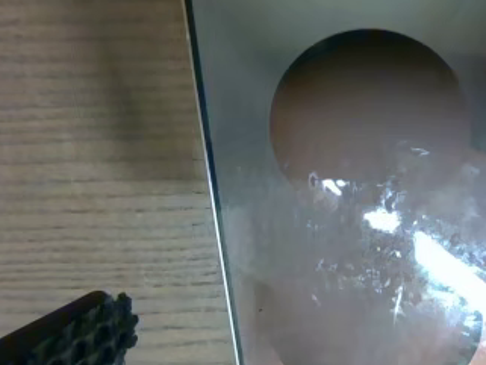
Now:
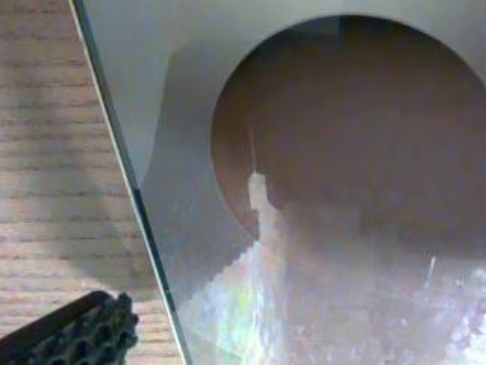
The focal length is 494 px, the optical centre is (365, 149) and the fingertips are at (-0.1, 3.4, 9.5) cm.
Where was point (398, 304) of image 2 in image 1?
[395, 239]
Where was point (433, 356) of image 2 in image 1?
[418, 282]
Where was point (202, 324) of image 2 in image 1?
[246, 260]
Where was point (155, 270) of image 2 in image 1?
[213, 219]
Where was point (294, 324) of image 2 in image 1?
[316, 258]
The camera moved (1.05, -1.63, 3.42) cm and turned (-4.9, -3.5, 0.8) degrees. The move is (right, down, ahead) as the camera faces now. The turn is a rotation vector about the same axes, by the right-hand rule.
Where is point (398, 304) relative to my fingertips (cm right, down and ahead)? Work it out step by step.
Match in image 1: (395, 239)
Lens distortion: small
Corrected for the turn = (395, 239) rotated by (4.9, 3.5, -0.8) degrees = (426, 196)
Shift in y = 196 - 304 = -108 px
Pixels from centre = 196 - 149 = 47 px
Depth = (focal length · move down - pixels from centre · move ahead) / shift = (494 · (-1.63) - 47 · 3.42) / (-108) = (-805.22 - 160.74) / (-108) = -965.96 / (-108) = 8.9 cm
Right of the camera = (x - centre x) · depth / focal length = (398 - 365) · 8.9 / 494 = 0.6 cm
Down from the camera = (y - centre y) · depth / focal length = (304 - 149) · 8.9 / 494 = 2.8 cm
From the fingertips = (right, down, depth) - fingertips = (0.6, 2.8, 8.9) - (-0.1, 3.4, 9.5) = (0.7, -0.6, -0.6) cm
Between the fingers? yes
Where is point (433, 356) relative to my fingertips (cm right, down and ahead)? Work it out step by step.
Match in image 1: (418, 282)
Lens distortion: small
Corrected for the turn = (418, 282) rotated by (4.9, 3.5, -0.8) degrees = (449, 238)
Shift in y = 238 - 356 = -118 px
Pixels from centre = 238 - 149 = 89 px
Depth = (focal length · move down - pixels from centre · move ahead) / shift = (494 · (-1.63) - 89 · 3.42) / (-118) = (-805.22 - 304.38) / (-118) = -1109.6 / (-118) = 9.4 cm
Right of the camera = (x - centre x) · depth / focal length = (433 - 365) · 9.4 / 494 = 1.3 cm
Down from the camera = (y - centre y) · depth / focal length = (356 - 149) · 9.4 / 494 = 3.9 cm
From the fingertips = (right, down, depth) - fingertips = (1.3, 3.9, 9.4) - (-0.1, 3.4, 9.5) = (1.4, 0.5, -0.1) cm
Between the fingers? yes
